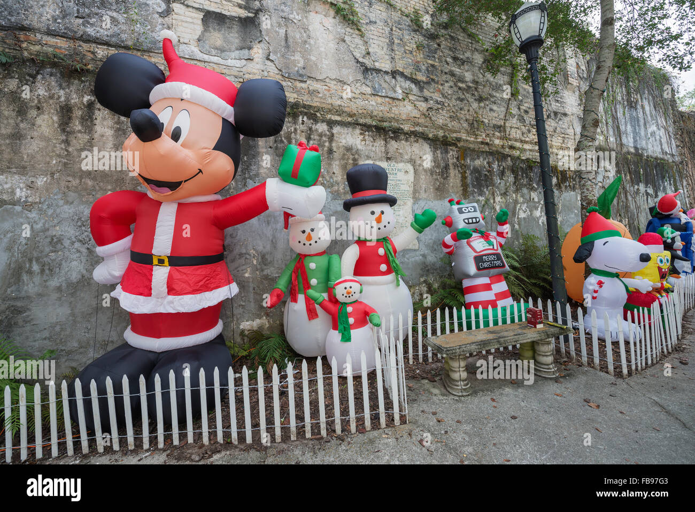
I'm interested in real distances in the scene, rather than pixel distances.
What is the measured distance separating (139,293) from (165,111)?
5.50 feet

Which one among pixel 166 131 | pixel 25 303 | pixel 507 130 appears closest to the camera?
pixel 166 131

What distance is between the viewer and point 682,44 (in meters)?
6.35

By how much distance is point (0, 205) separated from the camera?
3490mm

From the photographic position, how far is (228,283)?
11.0ft

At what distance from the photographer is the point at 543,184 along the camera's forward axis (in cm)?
437

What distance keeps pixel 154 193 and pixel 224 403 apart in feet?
7.12

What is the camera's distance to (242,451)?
262 centimetres

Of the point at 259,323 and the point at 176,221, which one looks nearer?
the point at 176,221

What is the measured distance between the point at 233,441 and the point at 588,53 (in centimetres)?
1047

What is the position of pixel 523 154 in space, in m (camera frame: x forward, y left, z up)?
(7.35, -3.98, 2.30)

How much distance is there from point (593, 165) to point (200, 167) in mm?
6217

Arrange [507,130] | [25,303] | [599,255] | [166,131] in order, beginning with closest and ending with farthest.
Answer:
[166,131] → [25,303] → [599,255] → [507,130]

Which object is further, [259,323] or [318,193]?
[259,323]

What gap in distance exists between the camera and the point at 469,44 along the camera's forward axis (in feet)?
22.4

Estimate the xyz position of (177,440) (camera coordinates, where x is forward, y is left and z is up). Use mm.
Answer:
(2701, 1415, -1532)

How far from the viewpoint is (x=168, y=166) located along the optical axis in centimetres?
279

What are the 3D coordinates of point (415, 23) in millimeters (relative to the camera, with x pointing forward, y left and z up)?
(6152, -1290, 4391)

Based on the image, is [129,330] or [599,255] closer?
[129,330]

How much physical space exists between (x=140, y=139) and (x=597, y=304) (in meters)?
5.68

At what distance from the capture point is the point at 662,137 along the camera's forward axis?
1110 cm

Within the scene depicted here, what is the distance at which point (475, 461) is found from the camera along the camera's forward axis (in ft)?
8.14

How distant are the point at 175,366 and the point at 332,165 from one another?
11.4ft
